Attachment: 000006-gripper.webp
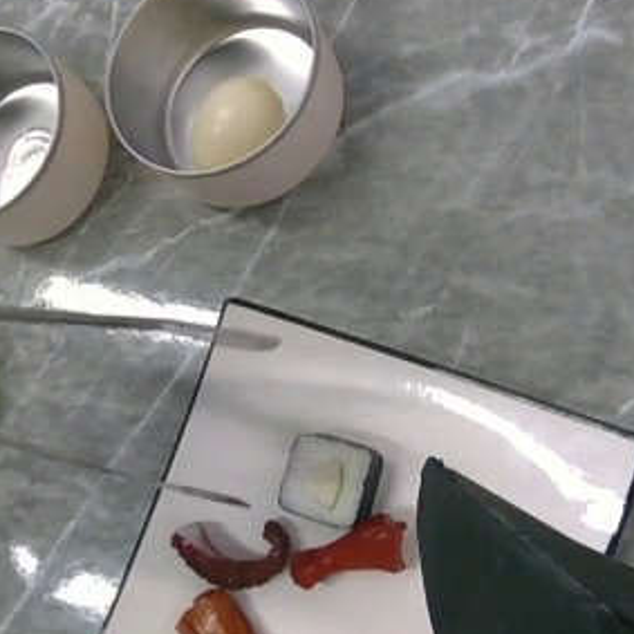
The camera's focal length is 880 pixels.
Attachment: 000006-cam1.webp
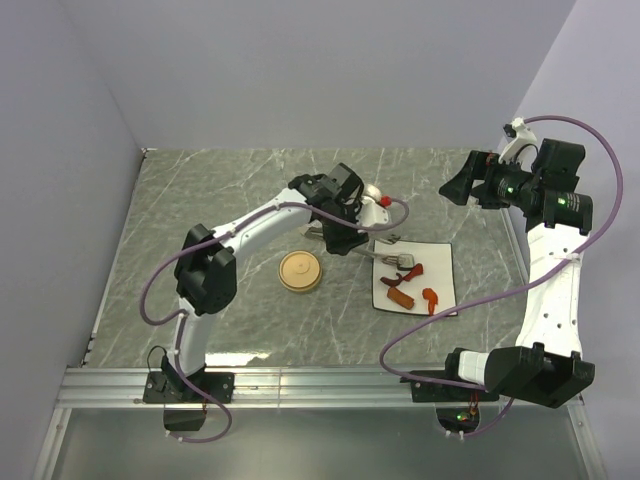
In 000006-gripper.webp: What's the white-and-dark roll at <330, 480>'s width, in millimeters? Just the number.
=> 42
